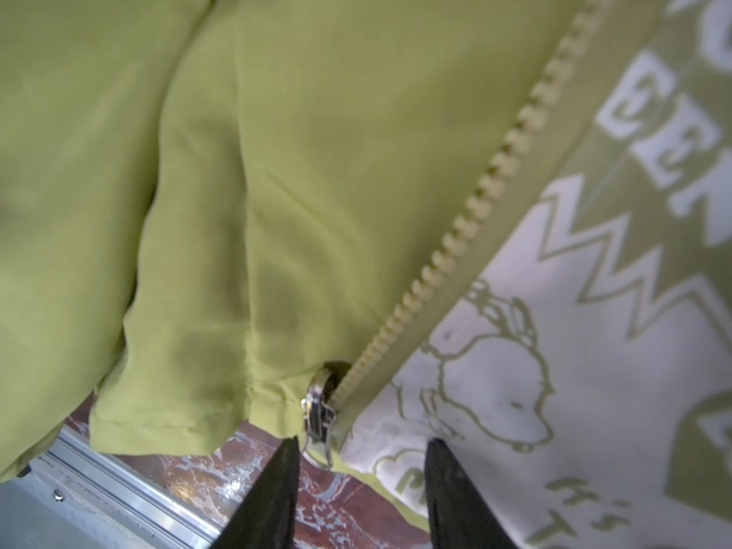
Checking alignment with the slider at (320, 417): does the arm go left or right? Tell me briefly. -> Left, that's it.
